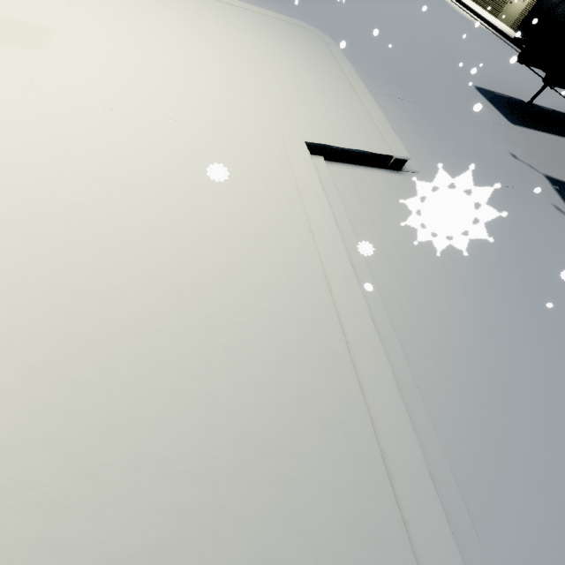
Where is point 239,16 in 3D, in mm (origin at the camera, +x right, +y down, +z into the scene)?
(-944, -5867, 6227)

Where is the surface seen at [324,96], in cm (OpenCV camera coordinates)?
(78, -345, 524)

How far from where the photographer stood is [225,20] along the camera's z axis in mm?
5863

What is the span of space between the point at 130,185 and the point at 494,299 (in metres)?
4.76

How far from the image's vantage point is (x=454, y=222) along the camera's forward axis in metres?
0.53

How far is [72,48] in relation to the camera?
383cm

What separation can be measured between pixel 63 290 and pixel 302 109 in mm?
4416

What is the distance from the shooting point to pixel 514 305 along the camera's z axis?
3982 mm

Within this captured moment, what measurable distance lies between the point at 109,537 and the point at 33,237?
218cm

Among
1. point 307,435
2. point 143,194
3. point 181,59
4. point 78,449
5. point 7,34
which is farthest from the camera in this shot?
point 181,59

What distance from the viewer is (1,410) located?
1.67m

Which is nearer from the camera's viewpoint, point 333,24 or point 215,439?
point 215,439

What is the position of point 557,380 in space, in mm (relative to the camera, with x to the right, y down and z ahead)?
(3333, 1193, 3424)

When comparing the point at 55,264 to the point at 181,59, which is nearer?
the point at 55,264

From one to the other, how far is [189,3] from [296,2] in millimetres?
4138

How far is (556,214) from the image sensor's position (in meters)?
6.03

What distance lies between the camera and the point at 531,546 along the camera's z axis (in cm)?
235

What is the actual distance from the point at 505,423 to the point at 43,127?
5674 millimetres

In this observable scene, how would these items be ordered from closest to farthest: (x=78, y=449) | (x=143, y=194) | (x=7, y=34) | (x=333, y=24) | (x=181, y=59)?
(x=78, y=449) < (x=143, y=194) < (x=7, y=34) < (x=181, y=59) < (x=333, y=24)

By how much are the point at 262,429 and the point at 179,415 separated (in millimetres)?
581

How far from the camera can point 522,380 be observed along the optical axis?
3283mm

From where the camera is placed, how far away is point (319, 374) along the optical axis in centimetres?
234

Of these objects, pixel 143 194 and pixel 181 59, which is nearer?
pixel 143 194
